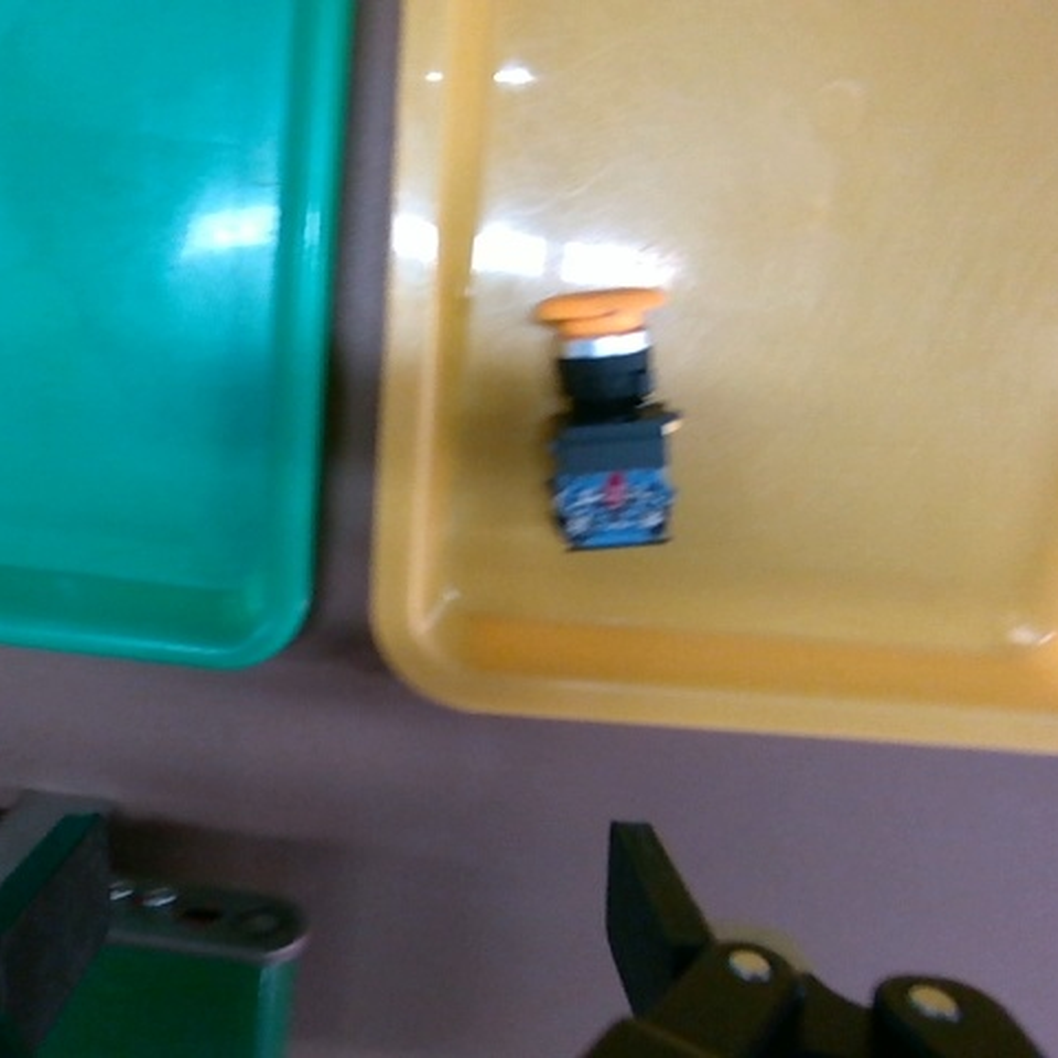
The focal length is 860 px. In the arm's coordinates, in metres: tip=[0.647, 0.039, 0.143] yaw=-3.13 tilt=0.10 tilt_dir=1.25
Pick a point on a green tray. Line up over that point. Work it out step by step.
Green tray: at (23, 232)
Where the gripper would land: (397, 638)
Error right in the picture: about -0.121 m
Error up in the picture: about 0.131 m
Picture right, in the arm's axes = (cos(yaw), sin(yaw)) = (cos(-3.13), sin(-3.13)) = (-1.000, -0.012)
Picture up, in the arm's axes = (-sin(yaw), cos(yaw)) = (0.012, -1.000)
Move = error right * picture right + error up * picture up = -0.121 * (-1.000, -0.012) + 0.131 * (0.012, -1.000) = (0.123, -0.130) m
Target = tip + move = (0.647, 0.039) + (0.123, -0.130) = (0.770, -0.091) m
Length of the move = sqrt(0.123^2 + (-0.130)^2) = 0.179 m
Lined up before moving (within 0.02 m)? 0.179 >= 0.02, so no
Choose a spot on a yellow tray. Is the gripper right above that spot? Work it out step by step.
Yellow tray: at (869, 199)
Where the gripper would land: (397, 638)
Error right in the picture: about 0.149 m
Error up in the picture: about 0.137 m
Picture right, in the arm's axes = (cos(yaw), sin(yaw)) = (cos(-3.13), sin(-3.13)) = (-1.000, -0.012)
Picture up, in the arm's axes = (-sin(yaw), cos(yaw)) = (0.012, -1.000)
Move = error right * picture right + error up * picture up = 0.149 * (-1.000, -0.012) + 0.137 * (0.012, -1.000) = (-0.147, -0.139) m
Target = tip + move = (0.647, 0.039) + (-0.147, -0.139) = (0.500, -0.100) m
Length of the move = sqrt((-0.147)^2 + (-0.139)^2) = 0.202 m
Lined up (within 0.02 m)? 0.202 >= 0.02, so no
